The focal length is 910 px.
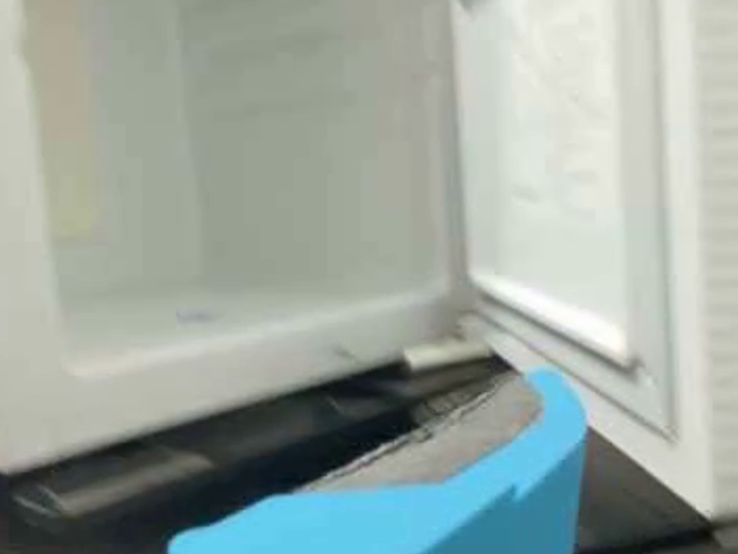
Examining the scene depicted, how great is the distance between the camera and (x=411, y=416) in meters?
0.53

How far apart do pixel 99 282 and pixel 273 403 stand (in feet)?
0.96

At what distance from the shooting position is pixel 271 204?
2.421 ft

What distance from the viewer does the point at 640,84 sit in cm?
30.7

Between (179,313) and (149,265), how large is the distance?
0.21 meters

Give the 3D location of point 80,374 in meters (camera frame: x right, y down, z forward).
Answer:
(-0.130, 0.044, 0.424)

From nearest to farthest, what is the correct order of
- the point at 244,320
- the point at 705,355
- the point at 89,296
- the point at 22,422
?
the point at 705,355
the point at 22,422
the point at 244,320
the point at 89,296

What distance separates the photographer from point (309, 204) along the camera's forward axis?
0.71 meters

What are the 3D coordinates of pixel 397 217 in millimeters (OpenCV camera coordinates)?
(20, -42, 639)

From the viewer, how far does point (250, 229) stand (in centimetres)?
76.0

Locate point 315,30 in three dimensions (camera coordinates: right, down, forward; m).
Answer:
(-0.039, -0.184, 0.682)

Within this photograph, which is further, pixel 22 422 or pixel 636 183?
pixel 22 422

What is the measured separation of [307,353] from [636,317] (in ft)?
0.81

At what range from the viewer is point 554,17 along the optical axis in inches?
15.73

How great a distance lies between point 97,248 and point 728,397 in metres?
0.58

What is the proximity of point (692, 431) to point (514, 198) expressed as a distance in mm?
217

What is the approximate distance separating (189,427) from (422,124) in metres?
0.26

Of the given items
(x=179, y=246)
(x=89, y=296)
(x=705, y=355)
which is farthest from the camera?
(x=179, y=246)

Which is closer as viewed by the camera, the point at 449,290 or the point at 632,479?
the point at 632,479

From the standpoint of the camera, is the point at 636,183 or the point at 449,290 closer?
the point at 636,183

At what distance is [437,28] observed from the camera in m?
0.59

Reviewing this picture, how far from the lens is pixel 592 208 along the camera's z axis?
0.38m

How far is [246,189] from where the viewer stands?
29.91 inches
